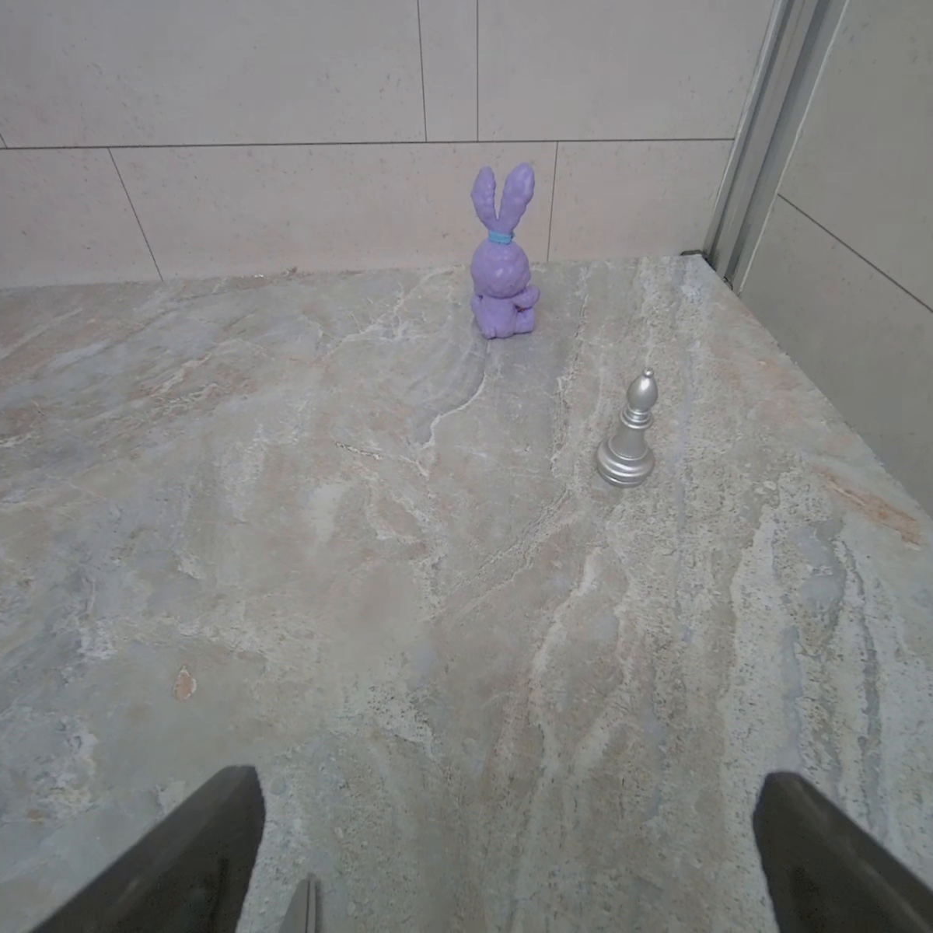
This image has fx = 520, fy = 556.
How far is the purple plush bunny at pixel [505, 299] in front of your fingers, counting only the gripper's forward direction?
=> about 283 millimeters
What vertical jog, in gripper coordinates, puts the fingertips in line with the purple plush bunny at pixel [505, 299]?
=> up by 43 millimeters
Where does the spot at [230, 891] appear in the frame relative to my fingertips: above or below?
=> below
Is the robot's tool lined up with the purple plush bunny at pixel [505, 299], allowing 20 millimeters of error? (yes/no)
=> no
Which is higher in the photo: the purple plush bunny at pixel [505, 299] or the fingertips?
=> the purple plush bunny at pixel [505, 299]
